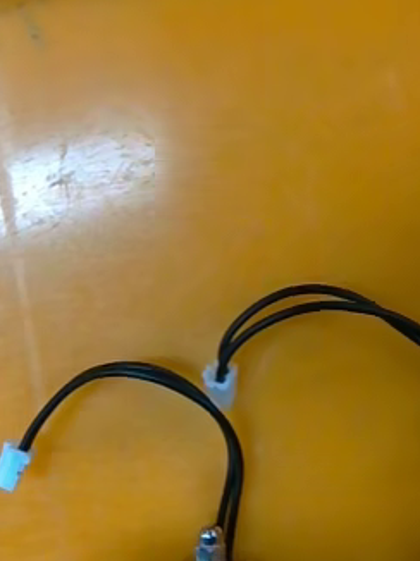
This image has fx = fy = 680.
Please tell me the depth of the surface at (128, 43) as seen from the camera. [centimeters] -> Approx. 13.0 centimeters.
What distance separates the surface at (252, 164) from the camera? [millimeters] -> Approx. 129 millimeters.
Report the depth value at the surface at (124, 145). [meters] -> Approx. 0.131 meters.
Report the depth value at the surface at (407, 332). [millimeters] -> Approx. 123 millimeters.
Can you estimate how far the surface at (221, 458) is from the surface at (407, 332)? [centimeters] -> Approx. 4.3 centimeters.
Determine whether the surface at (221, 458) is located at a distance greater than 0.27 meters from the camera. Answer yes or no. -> No.
